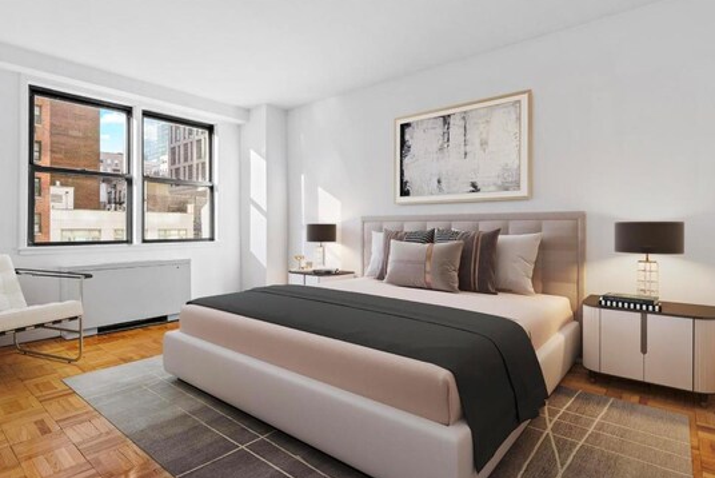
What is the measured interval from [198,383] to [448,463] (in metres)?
1.81

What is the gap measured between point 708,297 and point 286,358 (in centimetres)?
296

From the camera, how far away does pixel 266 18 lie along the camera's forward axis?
314cm

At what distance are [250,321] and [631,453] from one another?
6.97ft

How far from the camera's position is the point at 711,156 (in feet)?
9.78

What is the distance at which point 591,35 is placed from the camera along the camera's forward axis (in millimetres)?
3369

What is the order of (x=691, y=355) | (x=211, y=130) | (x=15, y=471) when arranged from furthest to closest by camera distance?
(x=211, y=130), (x=691, y=355), (x=15, y=471)

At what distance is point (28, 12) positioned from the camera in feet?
9.57

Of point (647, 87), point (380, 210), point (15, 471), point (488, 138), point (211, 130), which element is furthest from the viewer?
point (211, 130)

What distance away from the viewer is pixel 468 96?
13.1 feet

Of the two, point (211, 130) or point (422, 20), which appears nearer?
point (422, 20)

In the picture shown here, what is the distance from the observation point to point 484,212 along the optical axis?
155 inches

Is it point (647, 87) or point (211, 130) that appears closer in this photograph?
point (647, 87)

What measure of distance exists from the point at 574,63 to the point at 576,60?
25 millimetres

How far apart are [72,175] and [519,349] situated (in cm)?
457

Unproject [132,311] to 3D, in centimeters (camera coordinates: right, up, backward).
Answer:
(-253, -81, -438)

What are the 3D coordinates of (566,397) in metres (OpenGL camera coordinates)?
(1.37, -1.05, -2.80)

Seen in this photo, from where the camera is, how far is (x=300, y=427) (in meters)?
2.05

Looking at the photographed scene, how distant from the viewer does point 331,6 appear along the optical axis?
3.00 metres

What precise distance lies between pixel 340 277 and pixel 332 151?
5.28 ft

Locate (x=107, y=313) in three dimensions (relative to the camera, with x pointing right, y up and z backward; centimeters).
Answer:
(-269, -79, -416)

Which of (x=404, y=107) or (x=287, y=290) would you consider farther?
(x=404, y=107)

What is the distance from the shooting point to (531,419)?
2.25m
